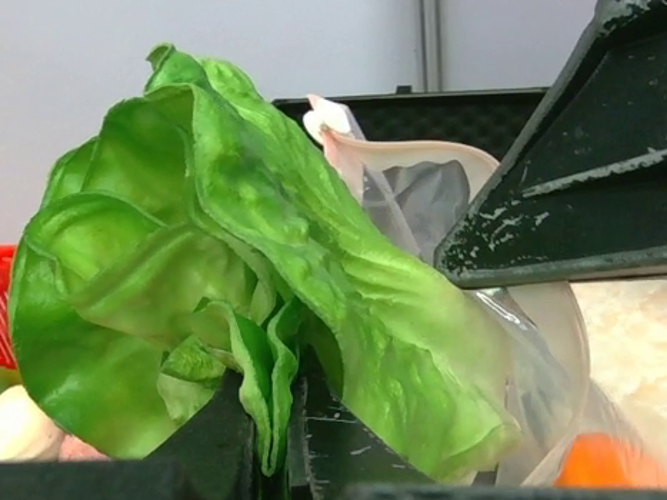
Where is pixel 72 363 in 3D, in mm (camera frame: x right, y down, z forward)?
(-64, 28, 145)

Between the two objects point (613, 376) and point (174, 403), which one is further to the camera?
point (613, 376)

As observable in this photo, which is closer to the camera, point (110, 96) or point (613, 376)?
point (613, 376)

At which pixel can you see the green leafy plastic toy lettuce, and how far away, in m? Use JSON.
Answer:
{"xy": [234, 272], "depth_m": 0.125}

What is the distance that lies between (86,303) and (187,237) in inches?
1.15

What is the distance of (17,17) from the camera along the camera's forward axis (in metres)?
0.568

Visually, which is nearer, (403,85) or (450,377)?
(450,377)

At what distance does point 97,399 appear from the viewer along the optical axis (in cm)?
14.4

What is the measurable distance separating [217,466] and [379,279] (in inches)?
3.15

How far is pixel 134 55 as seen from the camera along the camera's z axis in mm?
649

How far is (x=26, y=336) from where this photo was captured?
5.67 inches

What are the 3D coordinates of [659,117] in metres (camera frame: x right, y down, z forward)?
(0.074, -0.030, 0.149)

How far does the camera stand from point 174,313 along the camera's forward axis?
0.130 meters

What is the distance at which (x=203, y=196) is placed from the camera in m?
0.117

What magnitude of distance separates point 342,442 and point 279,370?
0.080ft

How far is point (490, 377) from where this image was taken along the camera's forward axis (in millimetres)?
164

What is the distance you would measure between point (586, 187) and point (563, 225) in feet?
0.034

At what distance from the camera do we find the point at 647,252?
0.144 metres
